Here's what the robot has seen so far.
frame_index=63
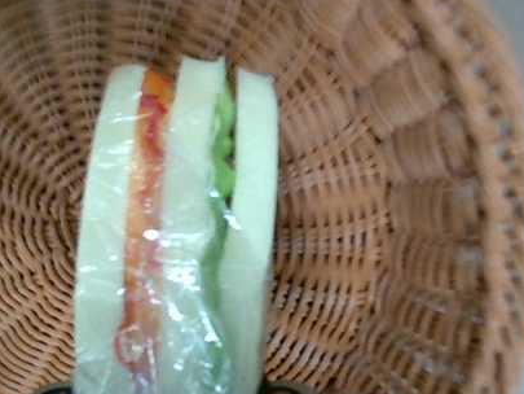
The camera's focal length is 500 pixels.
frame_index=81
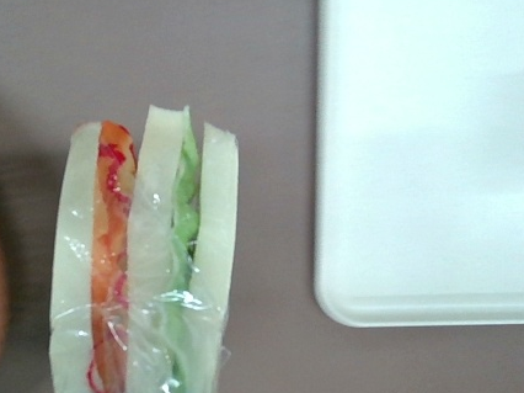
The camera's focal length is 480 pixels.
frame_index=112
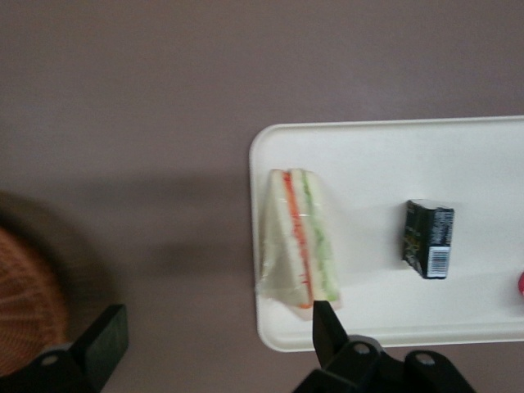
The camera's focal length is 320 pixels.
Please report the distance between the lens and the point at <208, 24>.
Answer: Roughly 32.9 centimetres from the viewpoint.
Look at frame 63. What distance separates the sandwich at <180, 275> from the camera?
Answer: Maybe 12.5 centimetres.
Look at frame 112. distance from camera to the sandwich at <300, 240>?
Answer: About 30.7 centimetres from the camera.
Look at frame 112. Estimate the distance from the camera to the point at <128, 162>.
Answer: Close to 35.3 centimetres.
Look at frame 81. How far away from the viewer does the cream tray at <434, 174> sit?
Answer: Somewhere near 33.3 centimetres.
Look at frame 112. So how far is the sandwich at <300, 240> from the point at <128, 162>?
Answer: The distance is about 20.8 centimetres.
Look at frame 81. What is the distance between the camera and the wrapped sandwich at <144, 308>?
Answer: I'd say 10.8 centimetres.
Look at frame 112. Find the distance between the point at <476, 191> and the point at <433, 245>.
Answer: Roughly 10.3 centimetres.
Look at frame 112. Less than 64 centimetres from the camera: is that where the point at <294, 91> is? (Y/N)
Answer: Y
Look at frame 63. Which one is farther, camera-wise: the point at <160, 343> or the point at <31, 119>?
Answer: The point at <31, 119>.
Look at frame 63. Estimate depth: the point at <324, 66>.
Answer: The depth is 18.5 centimetres.
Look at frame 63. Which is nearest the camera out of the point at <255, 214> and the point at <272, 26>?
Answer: It's the point at <255, 214>.
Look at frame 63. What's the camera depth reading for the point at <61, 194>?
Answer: 20.3 centimetres.
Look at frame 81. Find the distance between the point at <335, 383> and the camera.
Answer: 36.8 centimetres from the camera.
